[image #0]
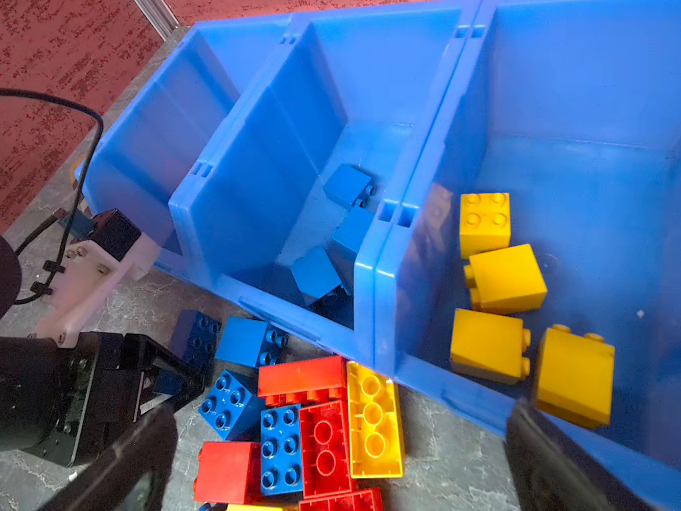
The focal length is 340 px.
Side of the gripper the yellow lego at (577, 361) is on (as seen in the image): right
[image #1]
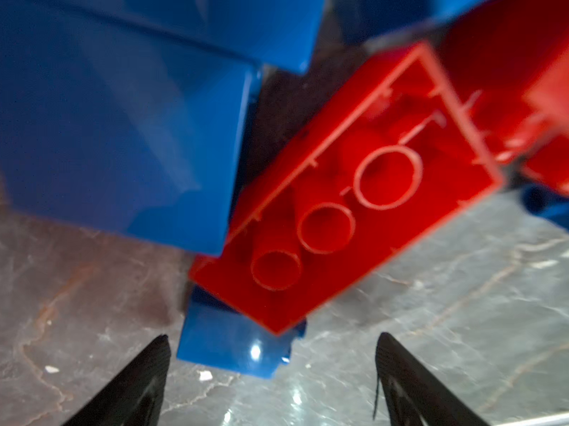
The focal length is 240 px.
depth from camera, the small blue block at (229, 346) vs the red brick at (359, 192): farther
